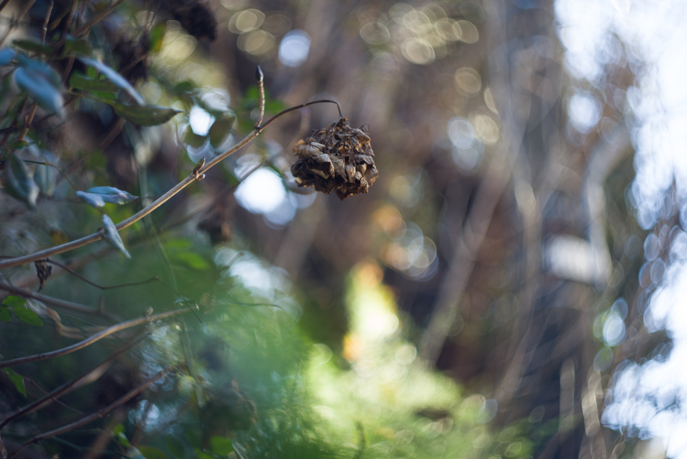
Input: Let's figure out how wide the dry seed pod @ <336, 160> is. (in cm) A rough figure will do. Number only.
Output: 5
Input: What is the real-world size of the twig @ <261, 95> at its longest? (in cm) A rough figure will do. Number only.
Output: 4
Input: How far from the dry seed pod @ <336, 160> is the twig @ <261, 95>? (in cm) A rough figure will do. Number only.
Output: 6
